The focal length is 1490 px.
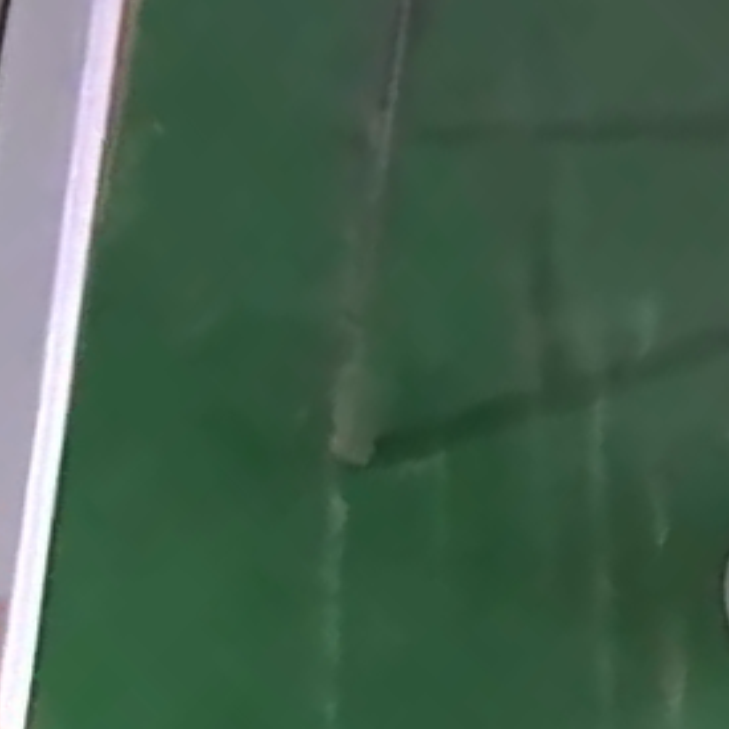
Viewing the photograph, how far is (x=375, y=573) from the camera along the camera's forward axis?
6.077ft

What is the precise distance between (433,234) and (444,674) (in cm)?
72.6

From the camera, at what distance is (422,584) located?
185.6 cm

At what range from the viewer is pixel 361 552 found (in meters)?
1.86

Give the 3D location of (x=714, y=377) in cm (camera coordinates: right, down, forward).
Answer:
(47.0, 1.9, 199.9)

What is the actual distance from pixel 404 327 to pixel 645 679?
67.5 centimetres

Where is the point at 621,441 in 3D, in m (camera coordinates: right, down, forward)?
(0.344, 0.103, 1.983)

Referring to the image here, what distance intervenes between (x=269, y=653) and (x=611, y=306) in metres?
0.85

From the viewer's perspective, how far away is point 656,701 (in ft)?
5.80

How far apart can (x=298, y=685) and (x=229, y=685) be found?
0.07 m

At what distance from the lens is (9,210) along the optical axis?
71.1cm

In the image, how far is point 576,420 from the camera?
2.02m

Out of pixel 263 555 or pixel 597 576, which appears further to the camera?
pixel 597 576

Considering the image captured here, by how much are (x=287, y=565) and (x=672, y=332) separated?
29.68 inches

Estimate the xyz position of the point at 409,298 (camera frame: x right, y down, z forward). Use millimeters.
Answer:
(67, -95, 2226)

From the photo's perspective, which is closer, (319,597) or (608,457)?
(319,597)

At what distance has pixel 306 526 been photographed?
5.563 feet

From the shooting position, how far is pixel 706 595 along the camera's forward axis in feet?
5.95

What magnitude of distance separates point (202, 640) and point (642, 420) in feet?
2.37

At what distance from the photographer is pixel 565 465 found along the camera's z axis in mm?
1963
